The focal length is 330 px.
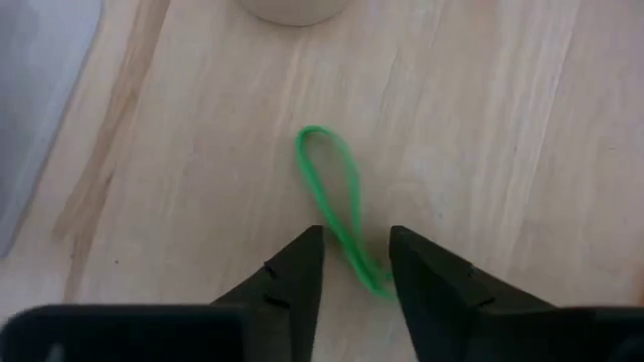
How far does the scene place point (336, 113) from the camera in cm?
10.5

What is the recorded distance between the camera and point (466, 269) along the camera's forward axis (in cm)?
7.3

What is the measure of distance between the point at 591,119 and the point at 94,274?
16.9 cm

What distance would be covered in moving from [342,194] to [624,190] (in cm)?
9.5

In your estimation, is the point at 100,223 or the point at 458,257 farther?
the point at 100,223

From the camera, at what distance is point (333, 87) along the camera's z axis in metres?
0.106

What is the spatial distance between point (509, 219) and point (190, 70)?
0.375ft

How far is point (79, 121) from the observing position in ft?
0.334

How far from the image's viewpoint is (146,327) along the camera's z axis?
35 millimetres

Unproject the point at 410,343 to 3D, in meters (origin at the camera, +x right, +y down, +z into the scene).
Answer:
(0.028, 0.052, 0.104)

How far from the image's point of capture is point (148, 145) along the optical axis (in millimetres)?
103

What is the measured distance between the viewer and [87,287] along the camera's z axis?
0.100 m

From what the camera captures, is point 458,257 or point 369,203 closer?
point 458,257

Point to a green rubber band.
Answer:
(332, 191)

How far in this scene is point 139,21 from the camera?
103mm

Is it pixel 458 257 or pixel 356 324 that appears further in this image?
pixel 356 324

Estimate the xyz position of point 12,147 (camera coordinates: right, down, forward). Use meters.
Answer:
(-0.097, -0.011, 0.101)

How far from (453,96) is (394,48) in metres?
0.025
